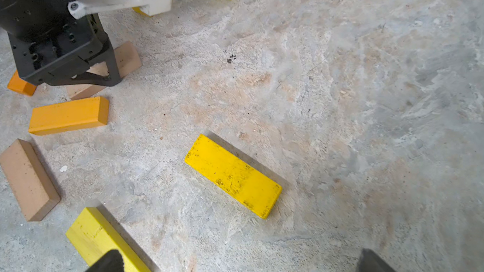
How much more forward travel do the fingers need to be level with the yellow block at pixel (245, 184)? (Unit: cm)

Approximately 11.0 cm.

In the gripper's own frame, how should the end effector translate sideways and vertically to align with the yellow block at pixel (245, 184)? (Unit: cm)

Right 0.7 cm / down 6.0 cm.

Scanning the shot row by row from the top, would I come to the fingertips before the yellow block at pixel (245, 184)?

No.

